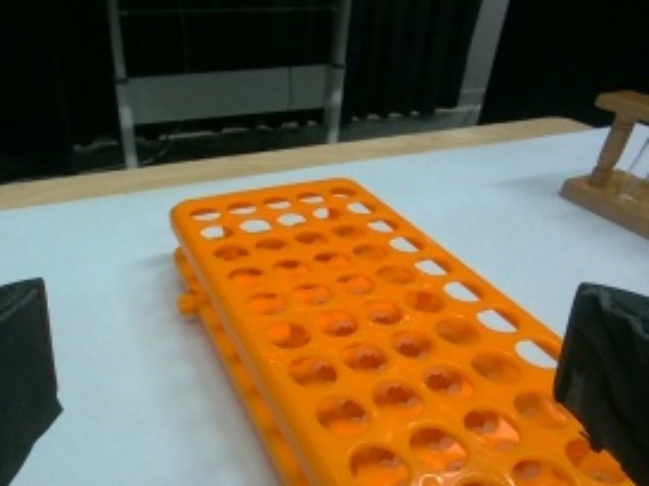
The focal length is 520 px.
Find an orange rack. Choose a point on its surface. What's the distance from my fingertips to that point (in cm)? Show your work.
Where the fingertips would meet: at (299, 314), depth ≈ 11.4 cm
Orange rack: at (389, 363), depth ≈ 19.7 cm
Ahead = object depth − fingertip depth = 19.7 − 11.4 = 8.3 cm
Right of the fingertips ≈ 4.2 cm
Down from the fingertips ≈ 2.4 cm
Total distance = √(ahead² + right² + down²) = √(8.3² + 4.2² + 2.4²) = 9.6 cm
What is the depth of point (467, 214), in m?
0.406
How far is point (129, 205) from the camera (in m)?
0.406
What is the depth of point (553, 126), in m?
0.652
